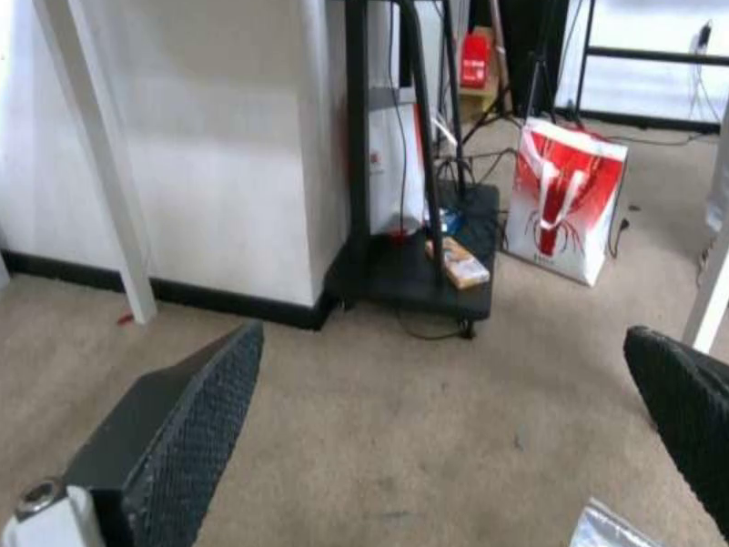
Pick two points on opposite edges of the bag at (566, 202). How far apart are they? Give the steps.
Physical span ≈ 27.9 cm
Opposite edges: (513, 191), (613, 213)
Span in pixels = sqrt((613 - 513)^2 + (213 - 191)^2) = 102 px
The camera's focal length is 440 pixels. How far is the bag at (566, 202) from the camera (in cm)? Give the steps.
Distance from the camera = focal length * physical span / span in pixels = 440 * 27.9 / 102 = 120.4 cm
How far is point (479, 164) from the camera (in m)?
1.996
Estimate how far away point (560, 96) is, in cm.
265.6
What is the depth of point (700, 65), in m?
2.433
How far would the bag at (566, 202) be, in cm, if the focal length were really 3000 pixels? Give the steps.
Distance from the camera = focal length * physical span / span in pixels = 3000 * 27.9 / 102 = 820.6 cm
